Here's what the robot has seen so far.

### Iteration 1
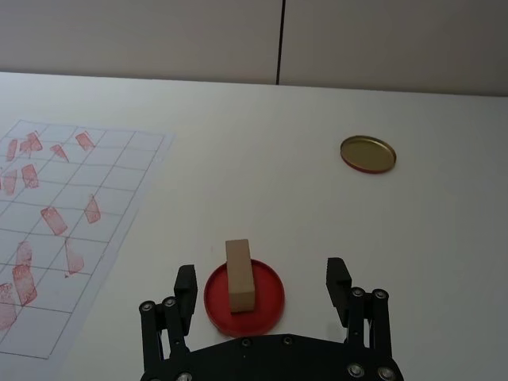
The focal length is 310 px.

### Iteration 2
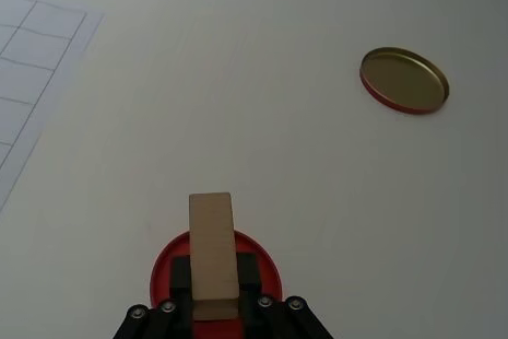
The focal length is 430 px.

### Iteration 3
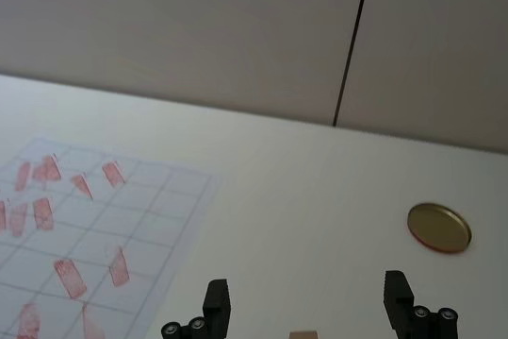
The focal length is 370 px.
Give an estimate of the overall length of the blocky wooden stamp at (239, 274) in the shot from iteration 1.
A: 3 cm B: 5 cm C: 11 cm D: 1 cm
B
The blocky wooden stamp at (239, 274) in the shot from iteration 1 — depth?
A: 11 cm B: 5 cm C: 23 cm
C
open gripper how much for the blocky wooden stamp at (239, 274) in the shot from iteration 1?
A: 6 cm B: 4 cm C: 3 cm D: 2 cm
D
